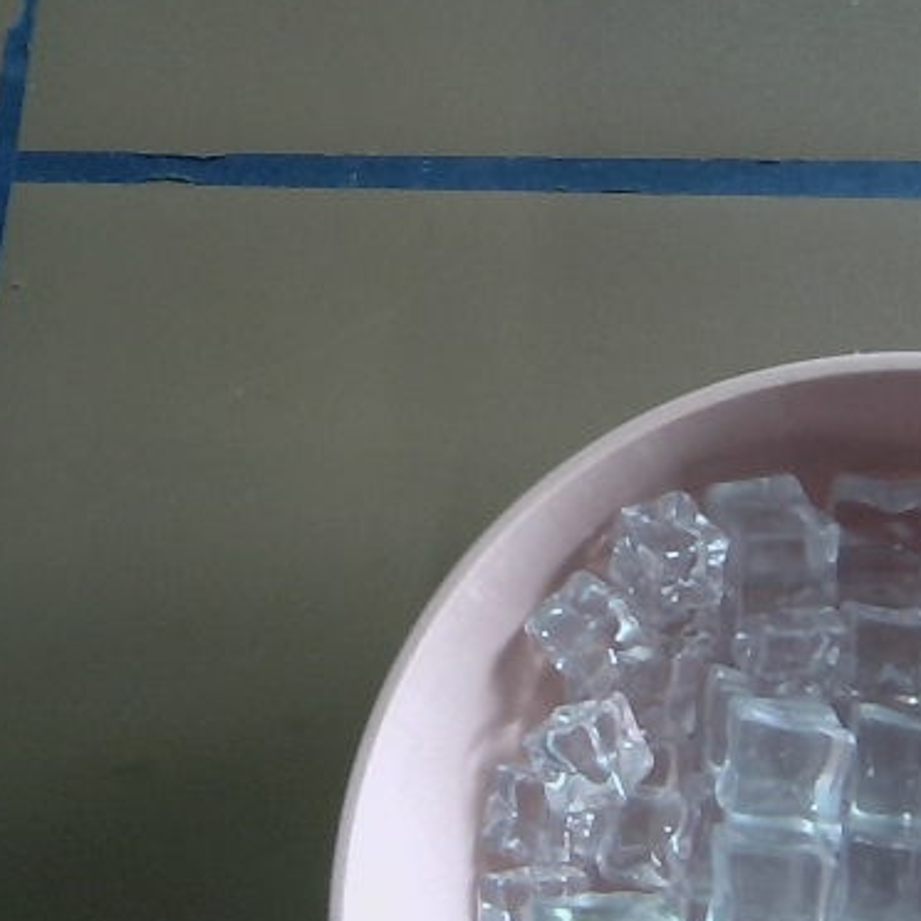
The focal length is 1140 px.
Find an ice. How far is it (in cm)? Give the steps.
Pixel: (890, 644)
Opposite edges: (883, 702), (890, 609)
Apparent size = sqrt((890 - 883)^2 + (702 - 609)^2) = 93 px
True size: about 1.9 cm
Depth = focal length * true size / apparent size = 1140 * 1.9 / 93 = 23.3 cm
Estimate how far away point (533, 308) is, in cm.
31.6
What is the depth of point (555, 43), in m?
0.326
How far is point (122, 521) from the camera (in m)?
0.329
